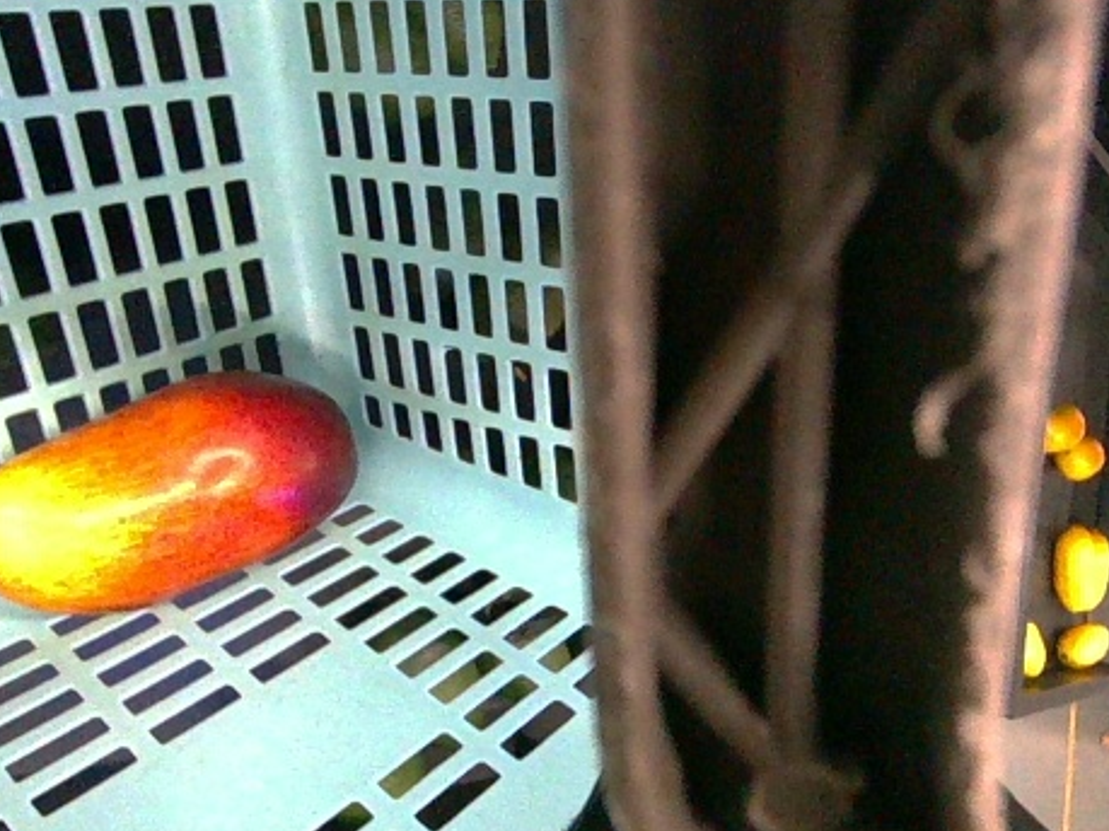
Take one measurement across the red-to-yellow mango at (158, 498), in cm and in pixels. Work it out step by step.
Real span ~ 5.7 cm
Edges: (123, 409), (194, 589)
Span in pixels = sqrt((194 - 123)**2 + (589 - 409)**2) = 193 px
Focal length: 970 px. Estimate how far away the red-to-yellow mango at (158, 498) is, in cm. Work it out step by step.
Distance = focal length * real span / span in pixels = 970 * 5.7 / 193 = 28.6 cm
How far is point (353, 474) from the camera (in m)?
0.33
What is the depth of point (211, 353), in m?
0.32
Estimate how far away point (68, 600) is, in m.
0.27
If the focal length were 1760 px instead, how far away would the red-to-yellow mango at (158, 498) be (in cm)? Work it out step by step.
Distance = focal length * real span / span in pixels = 1760 * 5.7 / 193 = 52.0 cm
